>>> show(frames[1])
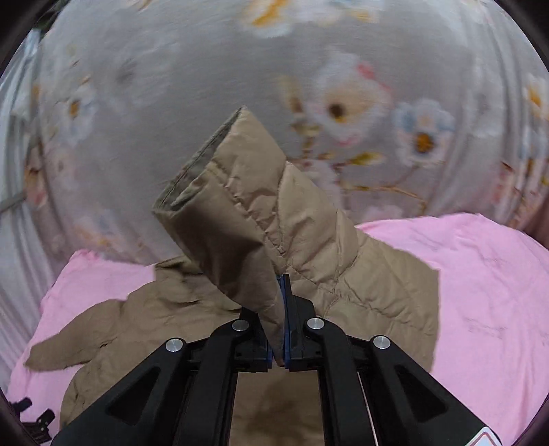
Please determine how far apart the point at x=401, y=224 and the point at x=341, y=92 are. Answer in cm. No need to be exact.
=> 34
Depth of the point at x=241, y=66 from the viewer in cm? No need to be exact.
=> 31
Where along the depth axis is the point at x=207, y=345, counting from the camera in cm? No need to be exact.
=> 6
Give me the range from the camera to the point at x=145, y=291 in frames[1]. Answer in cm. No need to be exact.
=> 42
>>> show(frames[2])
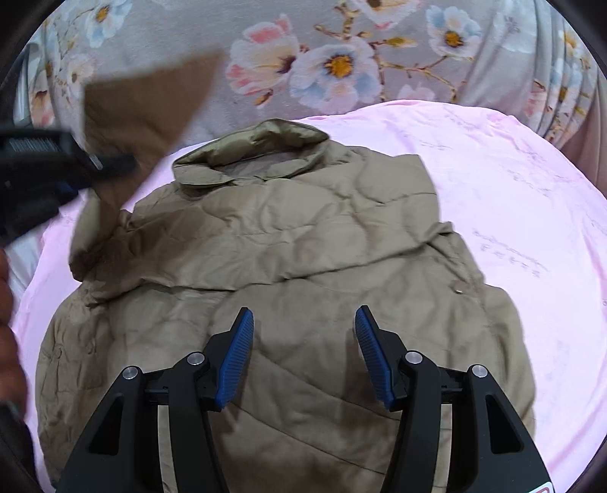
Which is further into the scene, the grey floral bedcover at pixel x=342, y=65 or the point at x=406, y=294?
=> grey floral bedcover at pixel x=342, y=65
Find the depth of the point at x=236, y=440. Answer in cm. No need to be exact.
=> 9
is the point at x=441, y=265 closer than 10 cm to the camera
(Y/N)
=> N.
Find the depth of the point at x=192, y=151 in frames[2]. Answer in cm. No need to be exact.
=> 34
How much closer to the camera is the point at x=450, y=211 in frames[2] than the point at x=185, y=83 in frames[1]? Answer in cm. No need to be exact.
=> 8
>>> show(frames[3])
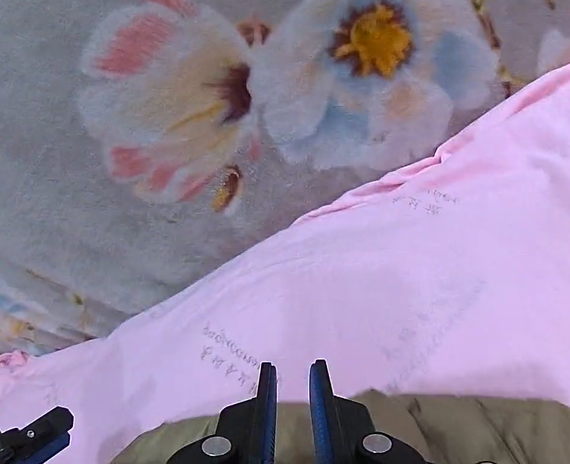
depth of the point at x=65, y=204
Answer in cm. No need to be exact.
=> 33
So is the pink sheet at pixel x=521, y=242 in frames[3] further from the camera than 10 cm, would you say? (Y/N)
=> Y.
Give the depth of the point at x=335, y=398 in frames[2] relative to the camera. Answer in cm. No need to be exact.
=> 11
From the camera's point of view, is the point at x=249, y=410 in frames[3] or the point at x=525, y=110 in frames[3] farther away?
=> point at x=525, y=110 in frames[3]
